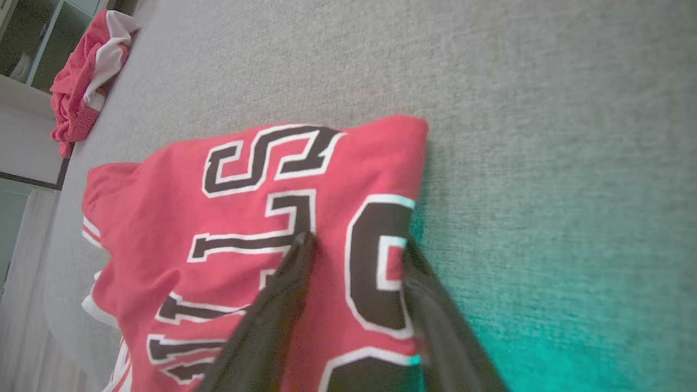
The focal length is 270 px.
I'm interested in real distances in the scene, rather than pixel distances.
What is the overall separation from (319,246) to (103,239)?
13.2 cm

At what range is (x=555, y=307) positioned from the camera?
0.075 meters

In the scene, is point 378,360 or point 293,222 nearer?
point 378,360

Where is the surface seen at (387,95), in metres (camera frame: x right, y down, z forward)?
(0.016, -0.050, 0.110)

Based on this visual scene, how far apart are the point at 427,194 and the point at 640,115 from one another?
62 mm

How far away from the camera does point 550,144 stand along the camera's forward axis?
0.080 metres

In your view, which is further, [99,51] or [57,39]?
[57,39]

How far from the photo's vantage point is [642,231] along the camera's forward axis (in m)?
0.067

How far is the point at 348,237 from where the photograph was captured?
0.290ft

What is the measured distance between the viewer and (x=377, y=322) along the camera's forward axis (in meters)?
0.080

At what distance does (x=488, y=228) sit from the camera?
0.086 metres

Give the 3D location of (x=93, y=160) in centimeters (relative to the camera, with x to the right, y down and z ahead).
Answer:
(-30.2, -6.7, 30.5)

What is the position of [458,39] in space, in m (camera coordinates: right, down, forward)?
(0.041, -0.067, 0.099)

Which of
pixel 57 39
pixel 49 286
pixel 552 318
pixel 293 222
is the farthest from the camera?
pixel 57 39

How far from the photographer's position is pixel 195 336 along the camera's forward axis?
0.100 meters

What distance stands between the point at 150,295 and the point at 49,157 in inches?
88.95

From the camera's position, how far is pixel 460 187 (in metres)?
0.091

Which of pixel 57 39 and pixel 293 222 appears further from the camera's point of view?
pixel 57 39

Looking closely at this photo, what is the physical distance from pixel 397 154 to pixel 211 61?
18.3 centimetres

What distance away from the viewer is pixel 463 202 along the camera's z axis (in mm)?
90

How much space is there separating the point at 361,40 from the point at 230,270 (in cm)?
11.6

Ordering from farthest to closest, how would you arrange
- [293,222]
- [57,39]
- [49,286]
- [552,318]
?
[57,39] > [49,286] > [293,222] > [552,318]
